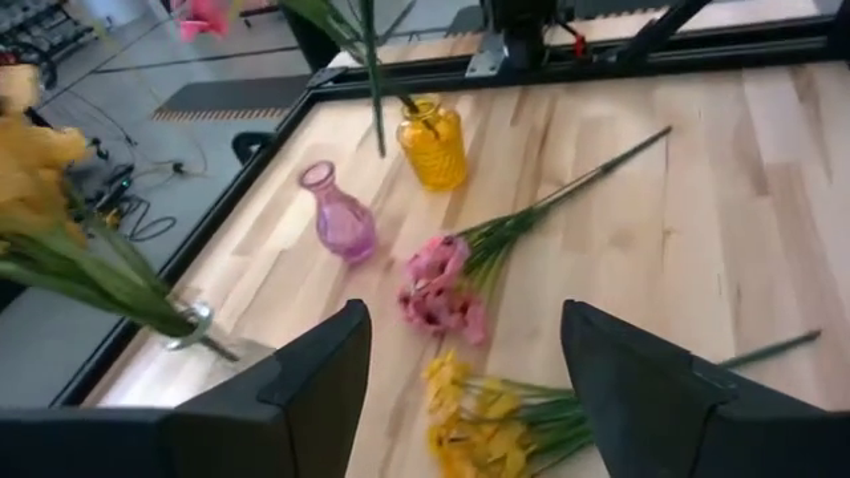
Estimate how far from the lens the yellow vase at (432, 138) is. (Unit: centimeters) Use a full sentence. Relative to the camera, the yellow vase at (432, 138) sits at a depth of 46.7 centimeters.
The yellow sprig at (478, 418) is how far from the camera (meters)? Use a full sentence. In camera coordinates, the yellow sprig at (478, 418) has a depth of 0.296 meters.
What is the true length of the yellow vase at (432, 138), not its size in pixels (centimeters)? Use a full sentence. The span of the yellow vase at (432, 138) along its longest direction is 10.8 centimeters.
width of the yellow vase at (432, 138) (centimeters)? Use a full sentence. Measured across, the yellow vase at (432, 138) comes to 6.8 centimeters.
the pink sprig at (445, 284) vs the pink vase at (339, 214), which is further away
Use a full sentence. Given the pink sprig at (445, 284) and the pink vase at (339, 214), the farther one from the lens is the pink vase.
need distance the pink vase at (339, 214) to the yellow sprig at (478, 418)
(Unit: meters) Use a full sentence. The straight-line distance between the pink vase at (339, 214) and the yellow sprig at (478, 418) is 0.237 meters.
